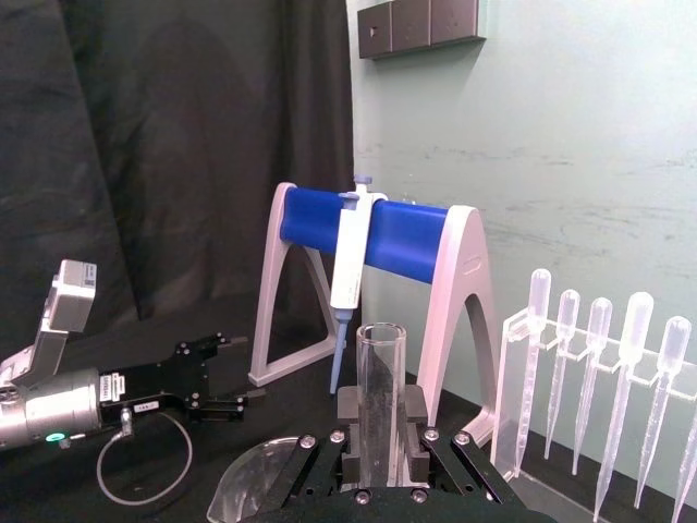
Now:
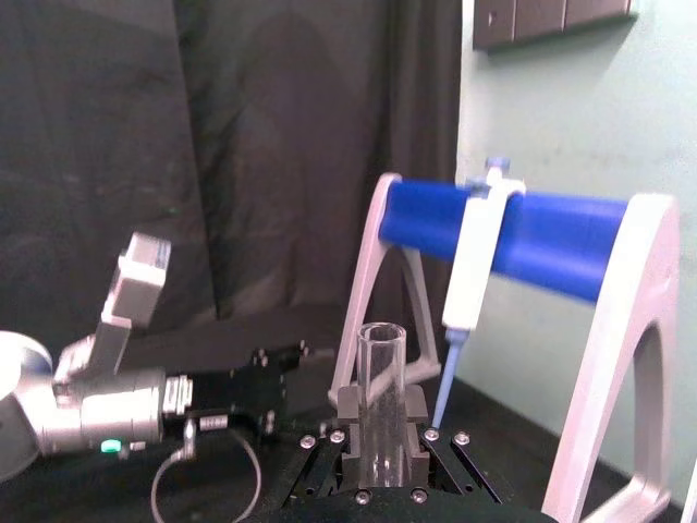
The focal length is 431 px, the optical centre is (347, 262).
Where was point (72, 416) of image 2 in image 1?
[17, 417]
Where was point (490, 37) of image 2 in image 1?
[373, 48]
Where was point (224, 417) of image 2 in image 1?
[155, 403]
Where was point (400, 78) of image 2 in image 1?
[297, 84]
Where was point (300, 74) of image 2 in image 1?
[200, 82]
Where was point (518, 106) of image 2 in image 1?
[402, 108]
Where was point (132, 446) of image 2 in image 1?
[72, 438]
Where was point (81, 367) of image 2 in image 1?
[22, 375]
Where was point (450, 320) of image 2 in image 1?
[335, 305]
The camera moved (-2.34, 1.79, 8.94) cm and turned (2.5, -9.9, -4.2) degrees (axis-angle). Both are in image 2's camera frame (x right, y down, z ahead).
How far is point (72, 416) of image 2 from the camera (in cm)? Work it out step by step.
Match in image 1: (17, 417)
Lens distortion: small
With the camera's turn undone = (17, 417) rotated by (-2.5, 9.9, 4.2) degrees = (109, 401)
Disparity in x = 109 - 72 = 37 px
Pixels from centre = 109 - 347 = -238 px
Depth = (focal length · move right - pixels from centre · move ahead) / disparity = (431 · (-2.34) - (-238) · 8.94) / 37 = (-1008.54 - (-2127.72)) / 37 = 1119.18 / 37 = 30.2 cm
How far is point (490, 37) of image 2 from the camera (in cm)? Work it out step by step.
Match in image 1: (373, 48)
Lens distortion: small
With the camera's turn undone = (373, 48) rotated by (-2.5, 9.9, 4.2) degrees = (463, 70)
Disparity in y = 70 - 37 = 33 px
Pixels from centre = 70 - 262 = -192 px
Depth = (focal length · move down - pixels from centre · move ahead) / disparity = (431 · 1.79 - (-192) · 8.94) / 33 = (771.49 - (-1716.48)) / 33 = 2487.97 / 33 = 75.4 cm
